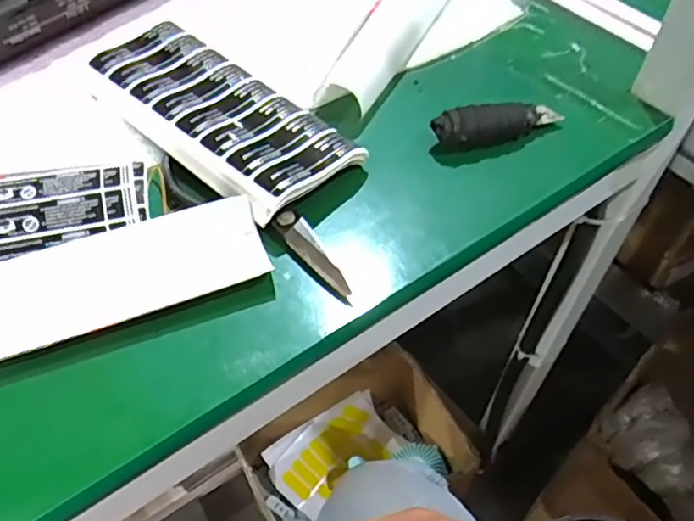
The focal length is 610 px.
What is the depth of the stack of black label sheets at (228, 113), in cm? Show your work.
Edge pixels: (108, 49), (315, 189)
Actual span across the line of sight ≈ 18.5 cm
Span in pixels = √((315 - 108)² + (189 - 49)²) = 250 px
Distance = focal length × actual span / span in pixels = 610 × 18.5 / 250 = 45.1 cm
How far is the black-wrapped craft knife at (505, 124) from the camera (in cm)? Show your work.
Edge pixels: (432, 132), (561, 115)
Actual span across the line of sight ≈ 9.4 cm
Span in pixels = √((561 - 432)² + (132 - 115)²) = 130 px
Distance = focal length × actual span / span in pixels = 610 × 9.4 / 130 = 44.1 cm
